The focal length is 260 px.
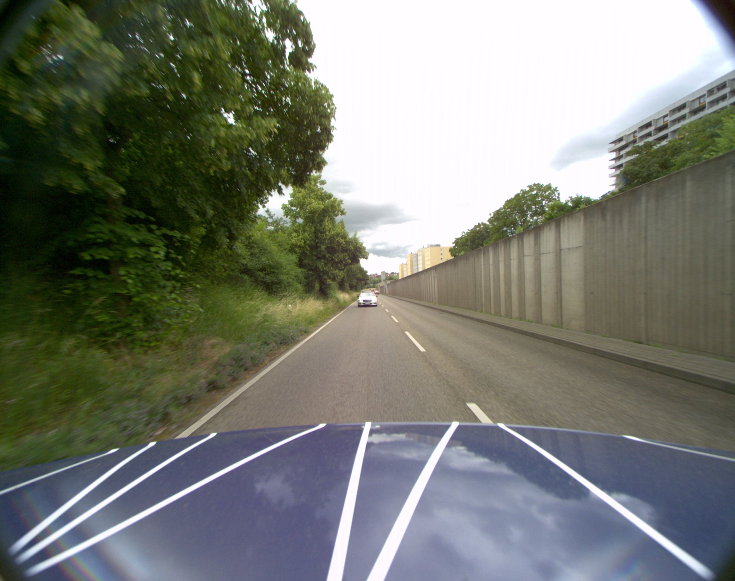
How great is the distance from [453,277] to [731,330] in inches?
536

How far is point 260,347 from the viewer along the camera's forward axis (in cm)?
698

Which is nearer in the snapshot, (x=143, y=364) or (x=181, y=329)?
(x=143, y=364)

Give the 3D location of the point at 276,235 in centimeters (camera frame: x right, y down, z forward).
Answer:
(-619, -388, 1732)

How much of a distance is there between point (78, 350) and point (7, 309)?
1012mm

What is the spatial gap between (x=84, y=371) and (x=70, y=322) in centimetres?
196

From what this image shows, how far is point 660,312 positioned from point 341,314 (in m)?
15.6

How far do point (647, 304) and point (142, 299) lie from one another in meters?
9.93

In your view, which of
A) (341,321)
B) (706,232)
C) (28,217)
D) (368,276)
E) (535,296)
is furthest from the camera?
(368,276)

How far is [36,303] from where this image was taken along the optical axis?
4497mm

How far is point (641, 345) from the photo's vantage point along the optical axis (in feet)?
17.7

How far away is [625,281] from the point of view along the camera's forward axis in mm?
5699

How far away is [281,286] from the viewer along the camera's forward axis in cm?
1414

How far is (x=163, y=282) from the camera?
4.92 meters

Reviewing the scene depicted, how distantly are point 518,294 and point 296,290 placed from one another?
11510 millimetres

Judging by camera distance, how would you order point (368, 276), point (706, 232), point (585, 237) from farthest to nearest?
point (368, 276) > point (585, 237) > point (706, 232)

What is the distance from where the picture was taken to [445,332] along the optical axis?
31.9 ft

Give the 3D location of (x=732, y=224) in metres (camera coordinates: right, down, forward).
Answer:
(5.63, -1.06, 3.99)

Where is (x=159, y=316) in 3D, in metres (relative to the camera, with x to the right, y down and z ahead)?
(-4.01, 0.43, 4.94)

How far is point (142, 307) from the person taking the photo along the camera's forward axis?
458cm

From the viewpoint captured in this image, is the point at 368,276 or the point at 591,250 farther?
the point at 368,276

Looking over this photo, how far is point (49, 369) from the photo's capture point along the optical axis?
3543 millimetres
